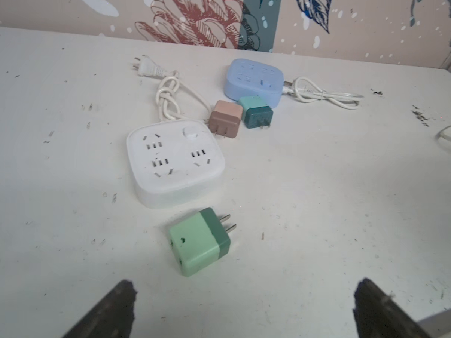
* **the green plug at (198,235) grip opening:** 0.047m
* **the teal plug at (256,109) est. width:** 0.044m
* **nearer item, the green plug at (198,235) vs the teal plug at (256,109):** the green plug
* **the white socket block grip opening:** 0.096m
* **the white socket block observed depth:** 0.274m
